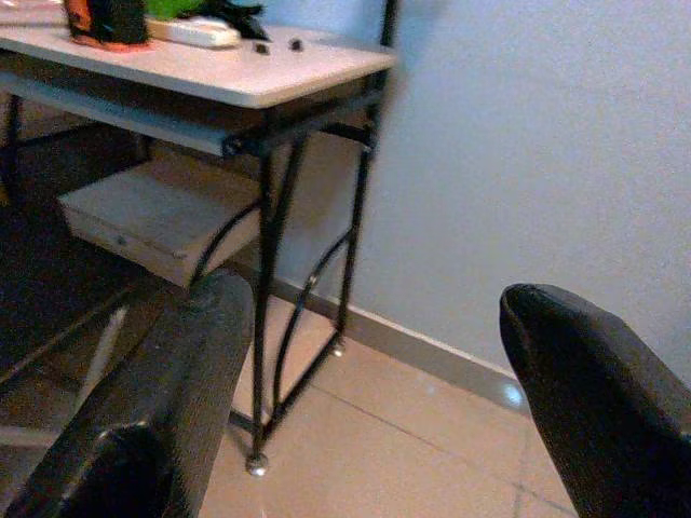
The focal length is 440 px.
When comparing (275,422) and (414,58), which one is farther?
(275,422)

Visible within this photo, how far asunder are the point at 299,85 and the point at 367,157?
376 mm

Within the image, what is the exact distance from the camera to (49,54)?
46.8 centimetres

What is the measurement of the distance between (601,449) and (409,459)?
0.898 meters

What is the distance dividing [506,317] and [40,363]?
0.632 meters

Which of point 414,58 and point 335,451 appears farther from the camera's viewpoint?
point 335,451

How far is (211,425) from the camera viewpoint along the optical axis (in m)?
0.072

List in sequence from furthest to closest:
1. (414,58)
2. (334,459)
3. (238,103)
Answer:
1. (334,459)
2. (414,58)
3. (238,103)

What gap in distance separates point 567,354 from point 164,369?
6.6 centimetres

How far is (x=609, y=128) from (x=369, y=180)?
1.370 ft

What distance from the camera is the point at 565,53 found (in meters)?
0.646

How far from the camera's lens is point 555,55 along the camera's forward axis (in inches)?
25.71

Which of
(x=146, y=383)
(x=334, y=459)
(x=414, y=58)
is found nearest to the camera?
(x=146, y=383)

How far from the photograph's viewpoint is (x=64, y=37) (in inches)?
20.54

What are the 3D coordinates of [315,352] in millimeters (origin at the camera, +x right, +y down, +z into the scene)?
(-67, 233, 1047)

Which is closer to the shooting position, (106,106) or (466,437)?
(106,106)

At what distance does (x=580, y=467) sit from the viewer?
72mm

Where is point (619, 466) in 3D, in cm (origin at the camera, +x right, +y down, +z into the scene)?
(4.0, 3.1, 6.4)

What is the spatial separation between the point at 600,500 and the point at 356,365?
1.016 metres

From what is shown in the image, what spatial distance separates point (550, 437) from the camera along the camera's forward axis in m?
0.083

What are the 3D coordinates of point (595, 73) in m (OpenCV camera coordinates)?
(0.369, -0.266, 0.640)

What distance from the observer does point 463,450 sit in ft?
2.940

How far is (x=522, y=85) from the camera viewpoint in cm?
69.0
